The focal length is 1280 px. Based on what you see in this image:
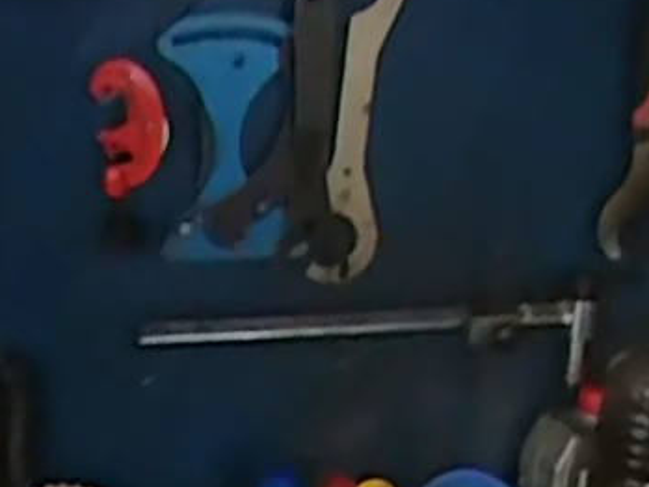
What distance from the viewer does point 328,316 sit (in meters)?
1.065

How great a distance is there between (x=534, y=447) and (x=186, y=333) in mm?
310

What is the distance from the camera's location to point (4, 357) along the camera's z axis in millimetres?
995

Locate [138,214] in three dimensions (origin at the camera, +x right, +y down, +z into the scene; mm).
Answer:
(-145, -23, 996)

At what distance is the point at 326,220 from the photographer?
1.040 m

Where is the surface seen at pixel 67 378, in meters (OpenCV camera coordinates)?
(-0.205, 0.108, 1.012)

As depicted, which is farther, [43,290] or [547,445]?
[547,445]

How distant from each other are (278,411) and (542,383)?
0.735ft

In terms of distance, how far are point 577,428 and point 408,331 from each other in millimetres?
163

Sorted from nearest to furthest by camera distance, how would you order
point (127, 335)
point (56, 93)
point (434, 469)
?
point (56, 93) → point (127, 335) → point (434, 469)

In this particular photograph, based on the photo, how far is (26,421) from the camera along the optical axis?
3.337 ft

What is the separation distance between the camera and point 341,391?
1102 mm

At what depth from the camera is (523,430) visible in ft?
3.684

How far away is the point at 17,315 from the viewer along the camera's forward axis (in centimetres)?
98.5

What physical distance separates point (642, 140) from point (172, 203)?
0.391m

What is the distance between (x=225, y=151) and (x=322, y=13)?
12.9 cm

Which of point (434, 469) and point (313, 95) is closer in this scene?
point (313, 95)

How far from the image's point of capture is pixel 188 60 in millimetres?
959

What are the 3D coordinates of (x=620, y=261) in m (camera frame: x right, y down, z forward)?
(0.250, 0.015, 1.126)

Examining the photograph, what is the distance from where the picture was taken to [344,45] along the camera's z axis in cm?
100.0

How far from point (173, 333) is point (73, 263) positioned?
0.105 metres

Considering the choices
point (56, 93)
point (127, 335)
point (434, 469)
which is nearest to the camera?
point (56, 93)

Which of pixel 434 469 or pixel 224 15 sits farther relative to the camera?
pixel 434 469
